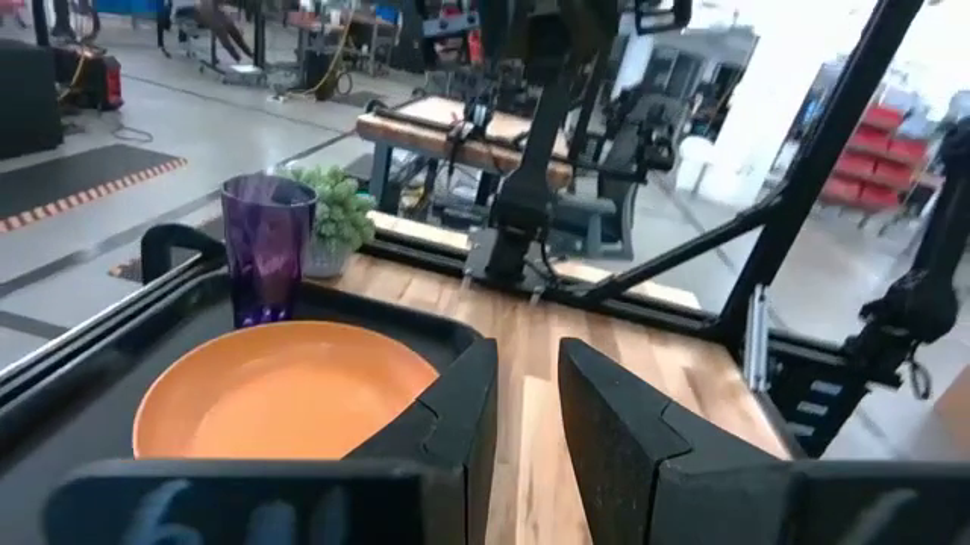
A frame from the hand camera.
lateral and vertical gripper move to the plate at (275, 397): 210 mm to the left / 205 mm down.
end effector approach distance the cup at (265, 250): 362 mm.
the plate at (275, 397) distance to camera: 455 mm.
L/R offset from the gripper to the cup at (265, 250): 230 mm to the left.
